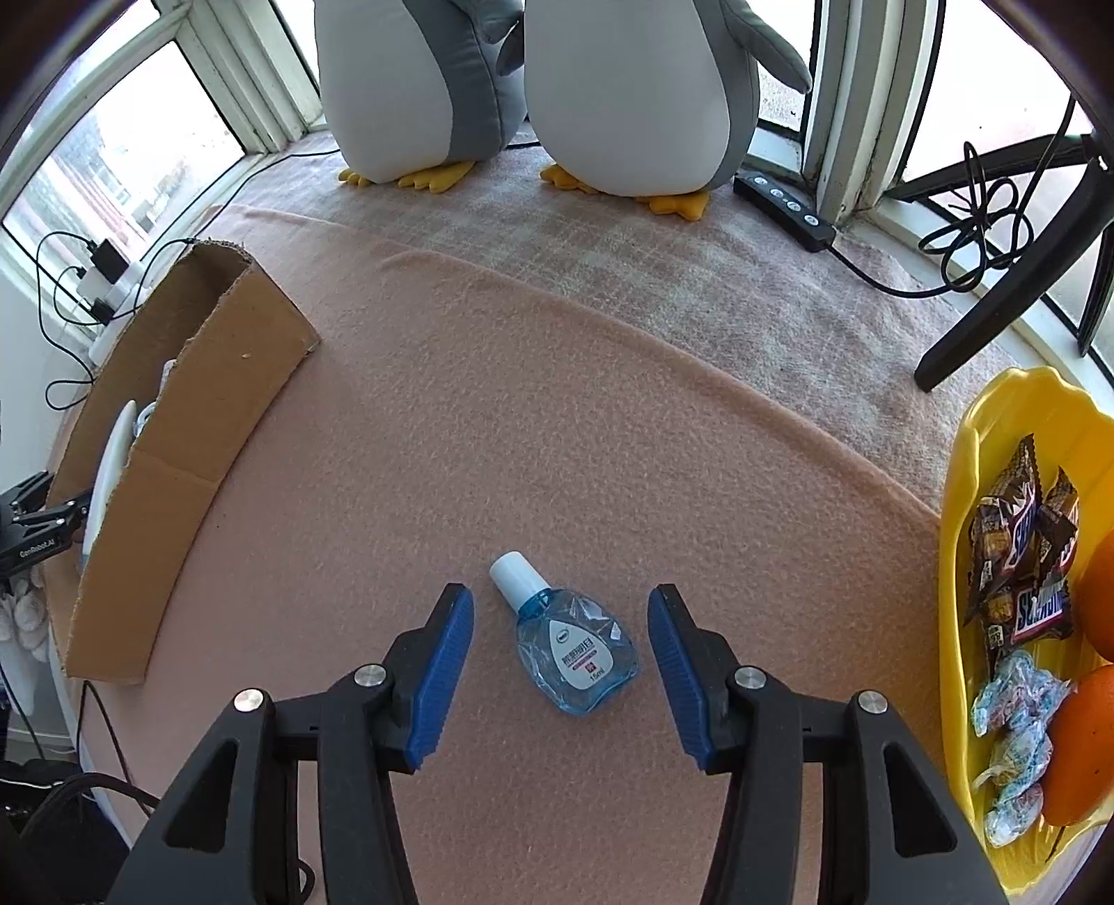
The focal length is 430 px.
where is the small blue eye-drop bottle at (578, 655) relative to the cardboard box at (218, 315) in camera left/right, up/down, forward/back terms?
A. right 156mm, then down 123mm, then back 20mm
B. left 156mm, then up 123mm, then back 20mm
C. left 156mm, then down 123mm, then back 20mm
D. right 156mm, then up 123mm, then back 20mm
A
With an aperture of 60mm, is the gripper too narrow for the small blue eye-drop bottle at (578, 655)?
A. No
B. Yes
A
